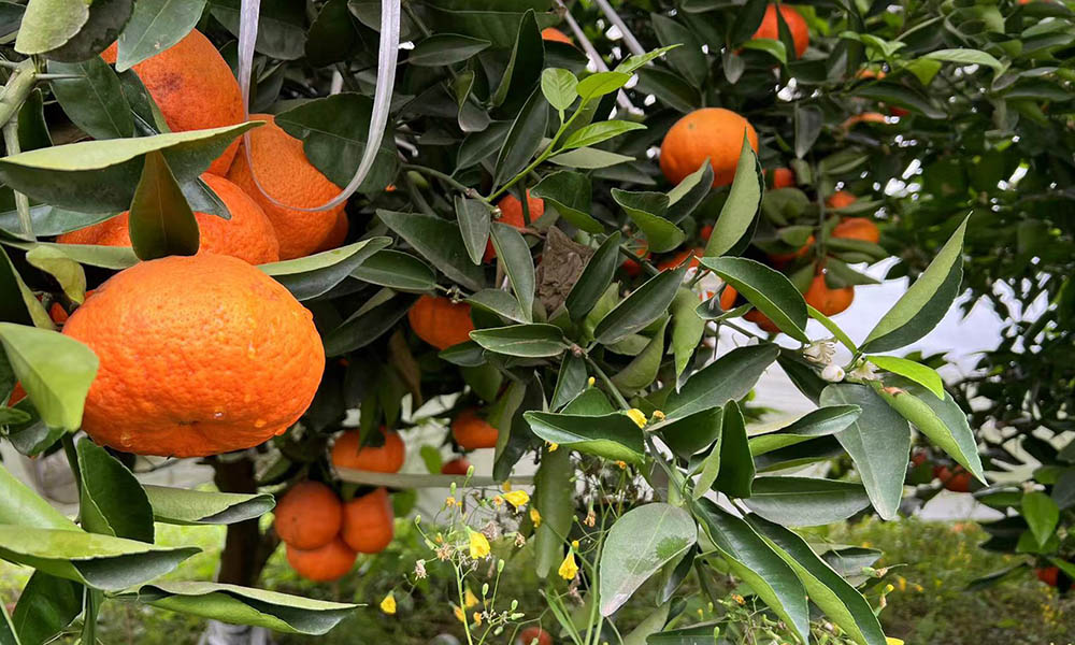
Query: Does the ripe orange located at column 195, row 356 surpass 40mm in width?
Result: Yes.
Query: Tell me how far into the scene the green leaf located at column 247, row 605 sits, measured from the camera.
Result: 45.9cm.
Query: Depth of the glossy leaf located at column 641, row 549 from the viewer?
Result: 50.9cm.
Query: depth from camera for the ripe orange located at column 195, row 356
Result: 45.6cm.
